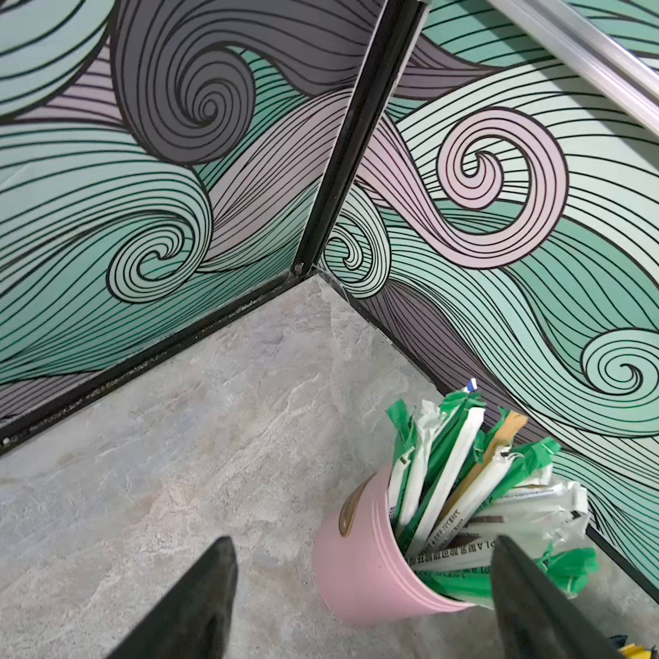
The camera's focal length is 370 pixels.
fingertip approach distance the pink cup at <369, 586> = 4.2 inches.
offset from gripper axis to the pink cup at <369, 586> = Right: 0.3 inches / down: 7.5 inches.
